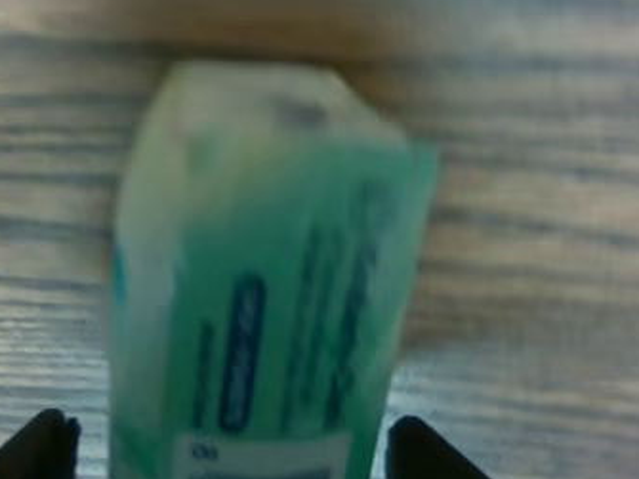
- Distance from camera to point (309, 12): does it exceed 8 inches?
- No.
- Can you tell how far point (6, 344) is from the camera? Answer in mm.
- 109 millimeters.
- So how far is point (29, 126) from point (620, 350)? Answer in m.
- 0.107 meters.
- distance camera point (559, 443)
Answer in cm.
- 11.9 centimeters.
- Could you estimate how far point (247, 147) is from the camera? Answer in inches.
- 2.6 inches.
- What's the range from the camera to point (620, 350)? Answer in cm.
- 11.3 centimeters.
